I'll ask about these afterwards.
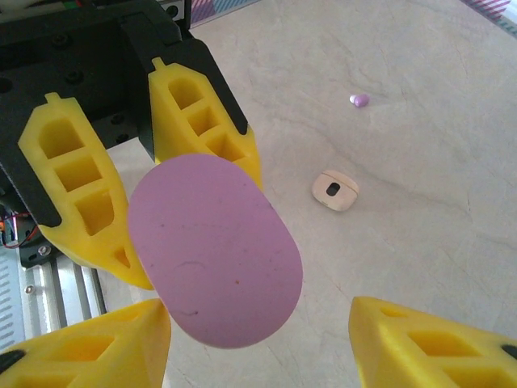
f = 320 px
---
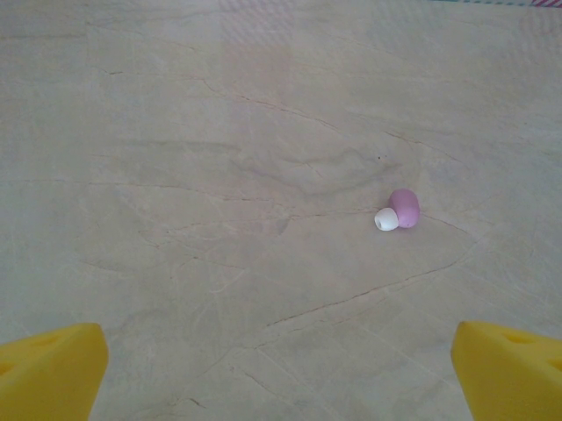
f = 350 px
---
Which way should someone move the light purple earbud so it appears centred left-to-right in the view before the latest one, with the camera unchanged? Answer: Left.
